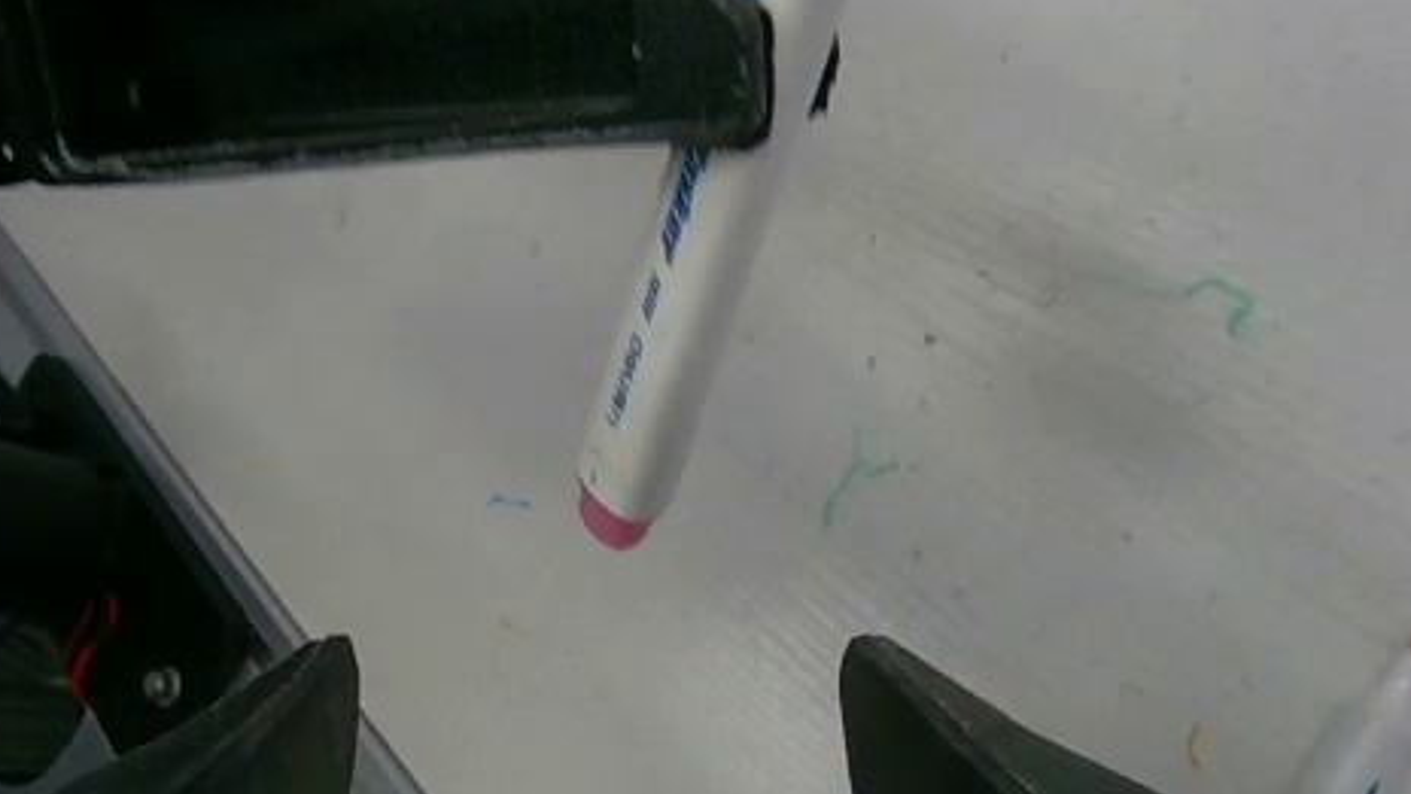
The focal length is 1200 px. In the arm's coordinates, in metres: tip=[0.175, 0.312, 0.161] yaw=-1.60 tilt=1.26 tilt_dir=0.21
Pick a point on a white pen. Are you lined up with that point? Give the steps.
White pen: pixel (1357, 765)
Spot straight below the gripper: (992, 716)
Offset right in the image ≈ 0.069 m
Offset up in the image ≈ -0.013 m
Image right, in the arm's axes = (cos(yaw), sin(yaw)) = (cos(-1.60), sin(-1.60)) = (-0.029, -1.000)
Image up, in the arm's axes = (-sin(yaw), cos(yaw)) = (1.000, -0.029)
Move = offset right × image right + offset up × image up = 0.069 × (-0.029, -1.000) + (-0.013) × (1.000, -0.029) = (-0.015, -0.069) m
Target = tip + move = (0.175, 0.312) + (-0.015, -0.069) = (0.160, 0.243) m
Length of the move = √((-0.015)² + (-0.069)²) = 0.071 m
Lined up (within 0.02 m)? 0.071 ≥ 0.02, so no
